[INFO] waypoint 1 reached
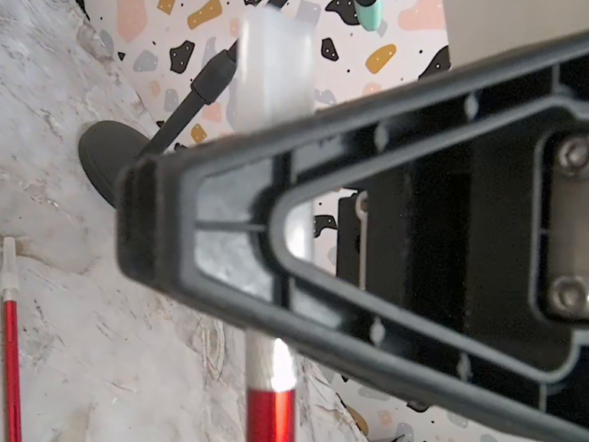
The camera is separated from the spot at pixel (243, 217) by 7 cm.
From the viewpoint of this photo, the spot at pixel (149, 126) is 60 cm away.
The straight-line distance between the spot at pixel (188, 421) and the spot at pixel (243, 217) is 35 cm.
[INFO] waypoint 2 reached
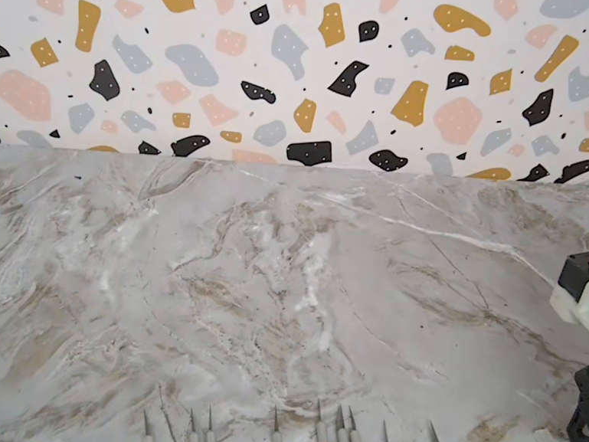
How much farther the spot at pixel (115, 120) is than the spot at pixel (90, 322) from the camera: 15 cm.
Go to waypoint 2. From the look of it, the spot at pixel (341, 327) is 49 cm from the camera.
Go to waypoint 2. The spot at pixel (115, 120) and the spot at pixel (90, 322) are 25 cm apart.
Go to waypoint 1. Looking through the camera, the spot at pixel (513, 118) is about 8 cm away.
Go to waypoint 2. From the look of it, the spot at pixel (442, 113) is 64 cm from the camera.
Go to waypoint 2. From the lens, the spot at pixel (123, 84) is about 57 cm away.
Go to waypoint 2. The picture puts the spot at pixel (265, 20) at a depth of 55 cm.
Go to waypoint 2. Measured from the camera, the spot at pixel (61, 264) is 49 cm away.
